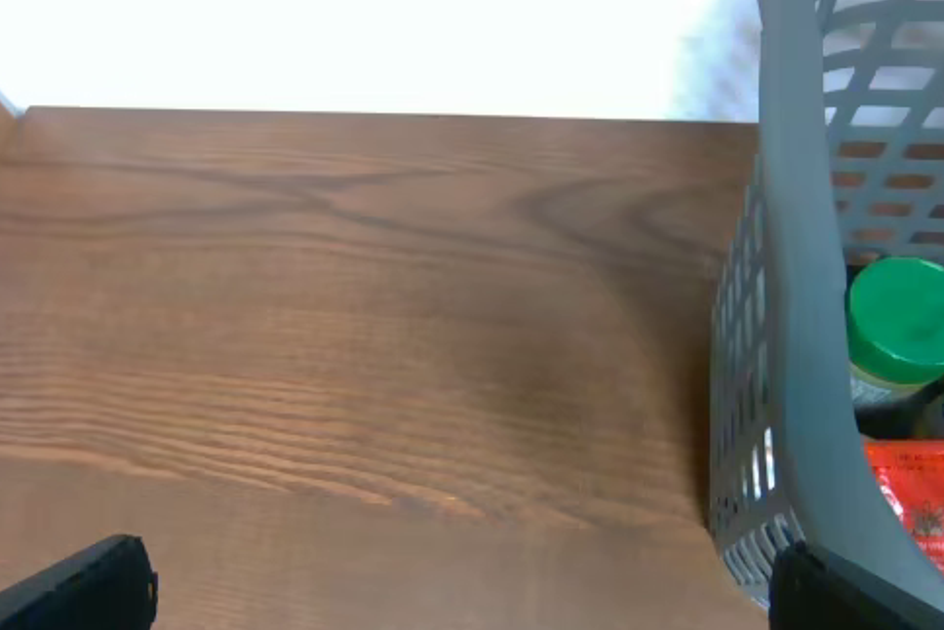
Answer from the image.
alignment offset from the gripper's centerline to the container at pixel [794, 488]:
8.0 centimetres to the right / 2.2 centimetres down
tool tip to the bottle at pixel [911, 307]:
34.5 centimetres
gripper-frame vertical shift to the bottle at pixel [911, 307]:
5.4 centimetres down
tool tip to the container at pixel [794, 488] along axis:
4.8 centimetres
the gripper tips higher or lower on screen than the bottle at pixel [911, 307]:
lower
